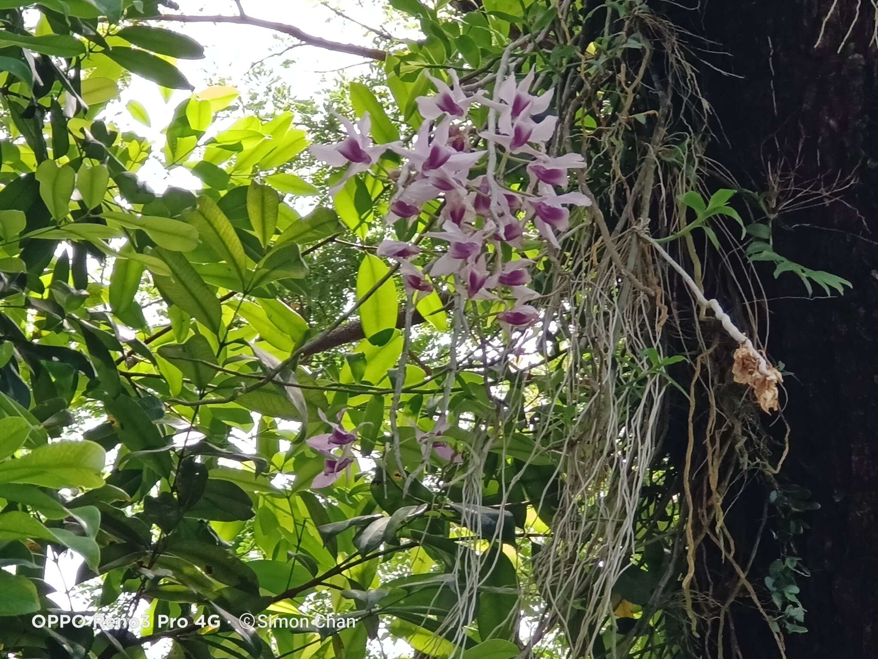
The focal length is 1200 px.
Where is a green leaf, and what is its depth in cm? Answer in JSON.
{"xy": [159, 229], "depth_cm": 104.6}
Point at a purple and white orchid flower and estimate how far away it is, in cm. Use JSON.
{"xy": [437, 151], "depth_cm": 92.6}
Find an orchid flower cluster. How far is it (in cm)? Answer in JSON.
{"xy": [470, 193], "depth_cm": 97.8}
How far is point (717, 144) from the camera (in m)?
1.143
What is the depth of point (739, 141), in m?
1.130
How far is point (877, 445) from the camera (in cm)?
101.6
